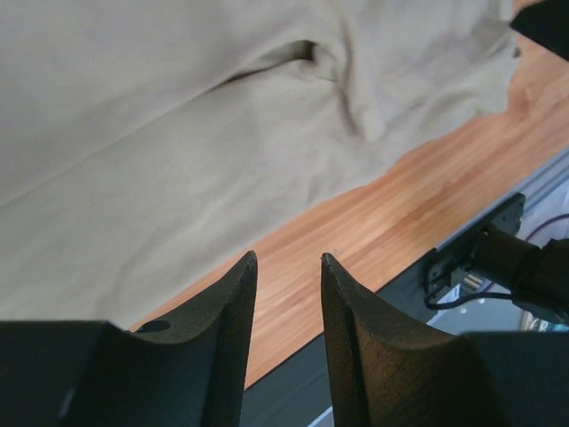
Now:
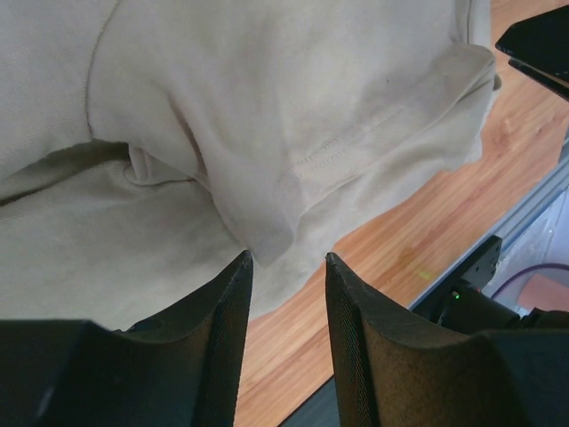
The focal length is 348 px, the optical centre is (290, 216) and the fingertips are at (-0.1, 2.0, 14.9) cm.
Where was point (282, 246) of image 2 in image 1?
[373, 136]
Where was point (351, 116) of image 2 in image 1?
[420, 57]
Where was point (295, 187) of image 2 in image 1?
[385, 99]
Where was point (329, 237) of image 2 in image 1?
[398, 143]
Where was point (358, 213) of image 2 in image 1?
[418, 134]
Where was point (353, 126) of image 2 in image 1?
[422, 64]
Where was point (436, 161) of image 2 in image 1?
[473, 100]
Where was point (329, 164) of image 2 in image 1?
[405, 87]
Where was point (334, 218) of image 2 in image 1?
[402, 130]
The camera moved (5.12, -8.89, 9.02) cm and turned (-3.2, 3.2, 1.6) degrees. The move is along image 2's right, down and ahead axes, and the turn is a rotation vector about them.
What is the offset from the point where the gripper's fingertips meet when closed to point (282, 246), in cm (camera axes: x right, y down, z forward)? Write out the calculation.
Same point in image 1: (373, 136)
Lens distortion: small
Corrected for the turn = (373, 136) rotated by (3.2, -3.2, -1.6) degrees = (351, 114)
Shift in y = 114 − 246 = -132 px
Pixels from centre = 114 − 216 = -102 px
Depth = (focal length × move down − pixels from centre × move ahead) ÷ shift = (348 × (-8.89) − (-102) × 9.02) ÷ (-132) = (-3093.72 − (-920.04)) ÷ (-132) = -2173.68 ÷ (-132) = 16.5 cm
Right of the camera = (x − centre x) × depth ÷ focal length = (282 − 290) × 16.5 ÷ 348 = -0.4 cm
Down from the camera = (y − centre y) × depth ÷ focal length = (246 − 216) × 16.5 ÷ 348 = 1.4 cm
Offset = (right, down, depth) − fingertips = (-0.4, 1.4, 16.5) − (-0.1, 2.0, 14.9) = (-0.3, -0.6, 1.6) cm
Between the fingers? maybe
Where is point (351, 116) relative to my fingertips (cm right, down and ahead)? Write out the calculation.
Same point in image 1: (420, 57)
Lens distortion: small
Corrected for the turn = (420, 57) rotated by (3.2, -3.2, -1.6) degrees = (397, 33)
Shift in y = 33 − 116 = -83 px
Pixels from centre = 33 − 216 = -183 px
Depth = (focal length × move down − pixels from centre × move ahead) ÷ shift = (348 × (-8.89) − (-183) × 9.02) ÷ (-83) = (-3093.72 − (-1650.66)) ÷ (-83) = -1443.06 ÷ (-83) = 17.4 cm
Right of the camera = (x − centre x) × depth ÷ focal length = (351 − 290) × 17.4 ÷ 348 = 3.0 cm
Down from the camera = (y − centre y) × depth ÷ focal length = (116 − 216) × 17.4 ÷ 348 = -5.0 cm
Offset = (right, down, depth) − fingertips = (3.0, -5.0, 17.4) − (-0.1, 2.0, 14.9) = (3.1, -7.0, 2.5) cm
Between the fingers? no
